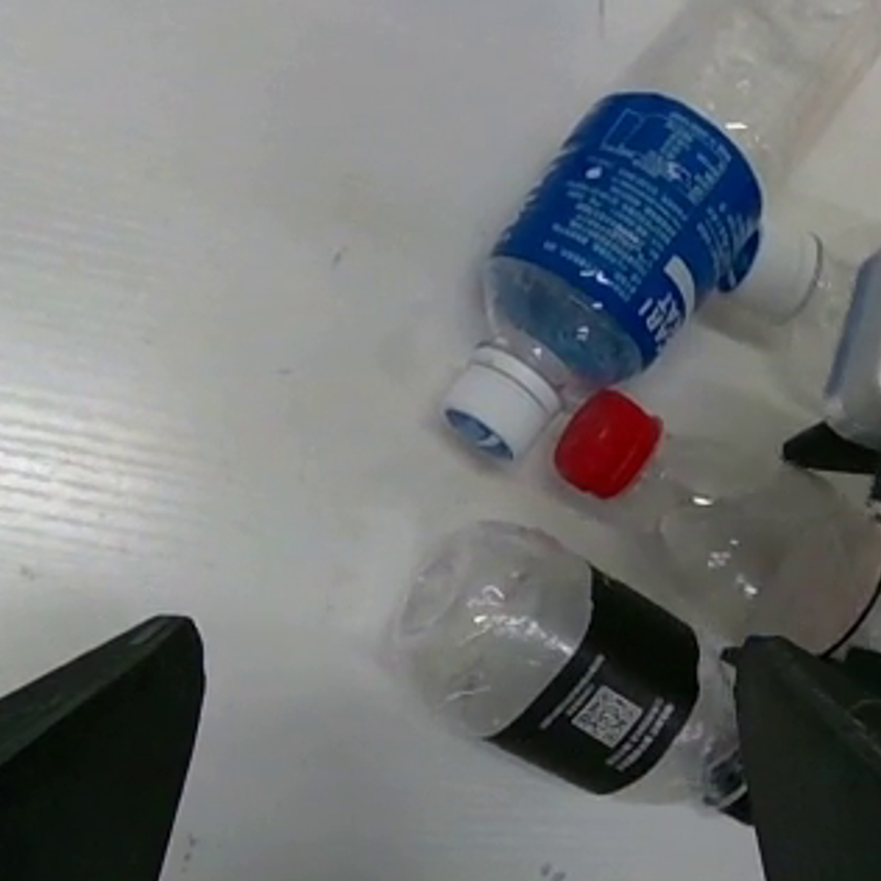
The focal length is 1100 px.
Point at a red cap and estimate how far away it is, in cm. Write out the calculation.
Location: (609, 439)
Edge pixels: (578, 489), (635, 404)
Size in pixels = √((635 − 578)² + (489 − 404)²) = 102 px
Actual size ≈ 3.1 cm
Distance from the camera = focal length × actual size ÷ size in pixels = 1100 × 3.1 ÷ 102 = 33.4 cm
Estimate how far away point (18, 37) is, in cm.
31.2
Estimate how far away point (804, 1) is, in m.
0.42
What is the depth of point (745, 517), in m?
0.40
